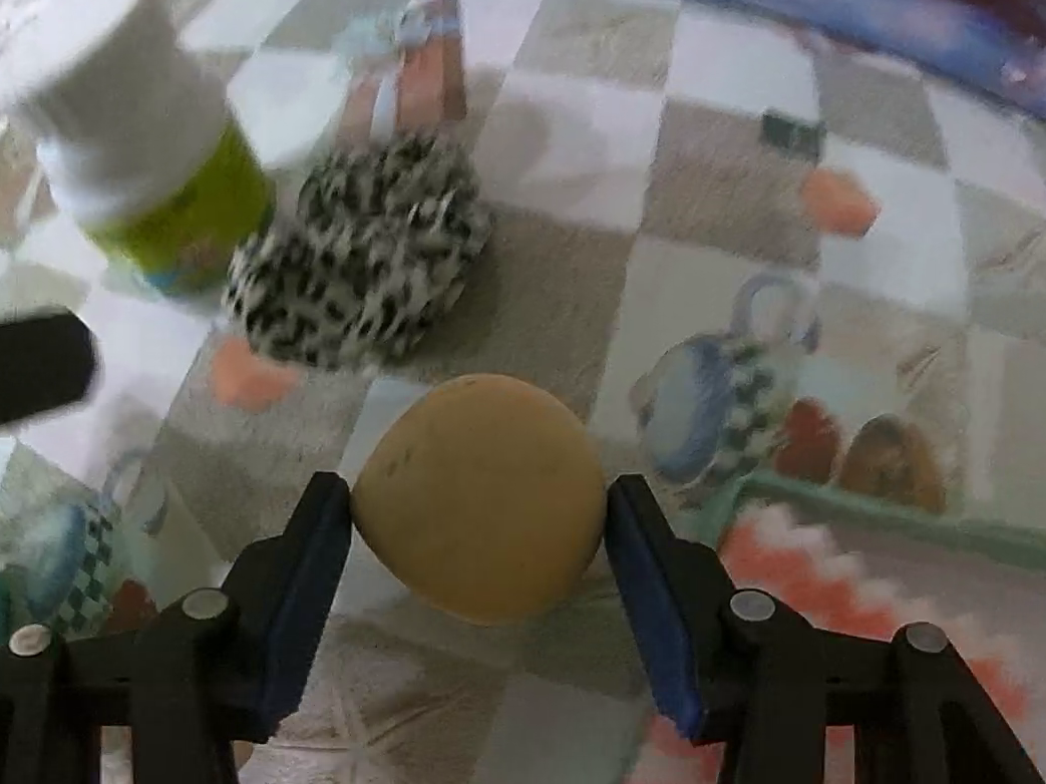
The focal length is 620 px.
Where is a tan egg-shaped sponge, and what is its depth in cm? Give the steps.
Pixel: (484, 509)
Opposite edges: (388, 431), (588, 564)
Size in pixels = sqrt((588 - 388)^2 + (564 - 431)^2) = 240 px
Actual size: about 4.7 cm
Distance from the camera = focal length * actual size / size in pixels = 620 * 4.7 / 240 = 12.1 cm
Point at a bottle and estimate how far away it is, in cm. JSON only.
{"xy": [148, 148], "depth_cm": 13.3}
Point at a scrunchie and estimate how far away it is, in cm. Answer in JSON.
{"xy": [359, 254], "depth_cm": 14.6}
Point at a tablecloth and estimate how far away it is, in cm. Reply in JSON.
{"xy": [710, 259], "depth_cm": 18.2}
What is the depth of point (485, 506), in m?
0.111
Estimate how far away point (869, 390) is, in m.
0.156
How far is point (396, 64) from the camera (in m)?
0.241
